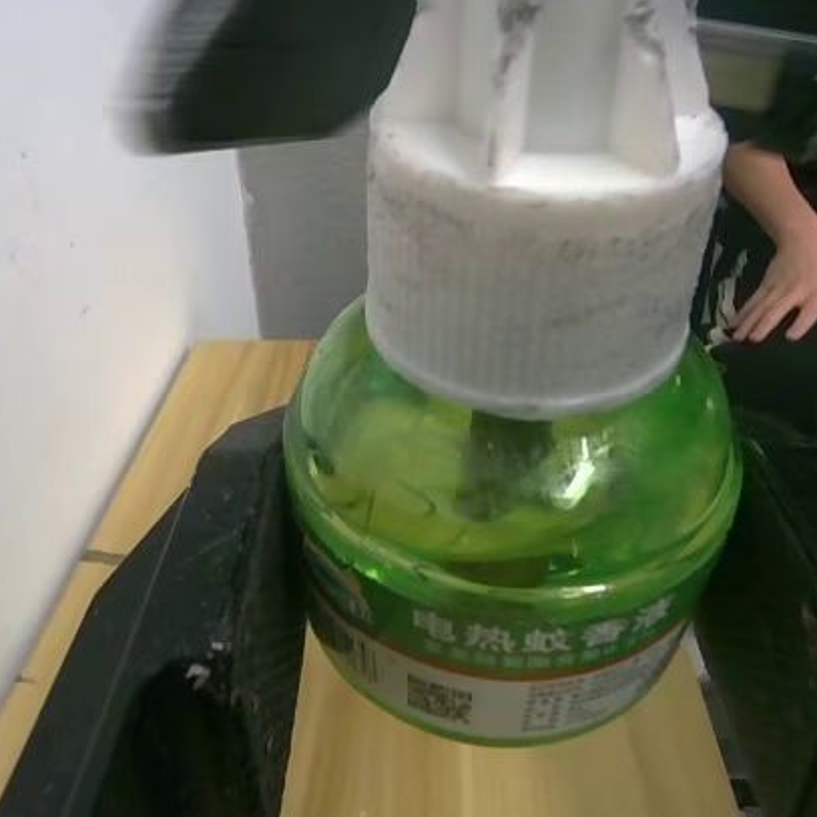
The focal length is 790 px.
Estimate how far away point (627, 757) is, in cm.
29.7
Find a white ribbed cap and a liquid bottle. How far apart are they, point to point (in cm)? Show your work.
White ribbed cap: pixel (551, 141), depth ≈ 5.4 cm
Liquid bottle: pixel (514, 462), depth ≈ 6.1 cm
Gap across the image ≈ 2.3 cm
Depth gap = 6.1 - 5.4 = 0.7 cm
Total distance = √(gap across the image² + depth gap²) = √(2.3² + 0.7²) = 2.4 cm
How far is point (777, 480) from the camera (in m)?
0.07
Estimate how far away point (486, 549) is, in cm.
6.1
